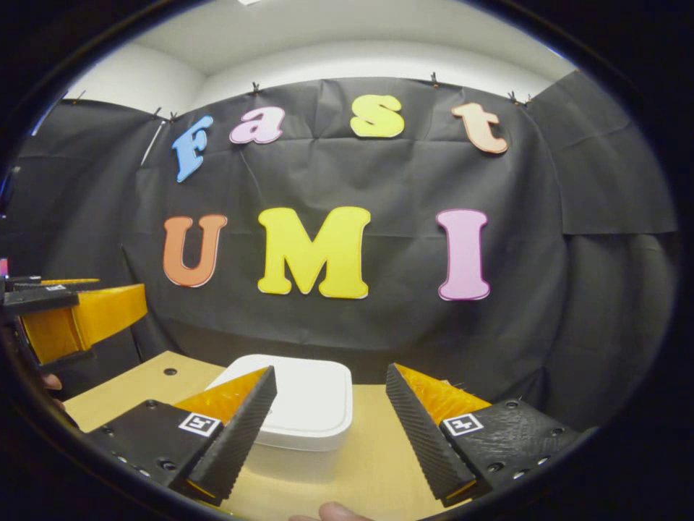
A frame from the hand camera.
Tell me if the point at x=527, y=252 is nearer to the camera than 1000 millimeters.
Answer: Yes.
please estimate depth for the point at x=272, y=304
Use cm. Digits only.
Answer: 69.3
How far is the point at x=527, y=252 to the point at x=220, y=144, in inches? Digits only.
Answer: 48.8
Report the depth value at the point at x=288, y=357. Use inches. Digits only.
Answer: 26.7
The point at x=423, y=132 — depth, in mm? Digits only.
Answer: 666
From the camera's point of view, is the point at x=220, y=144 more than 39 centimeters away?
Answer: Yes.
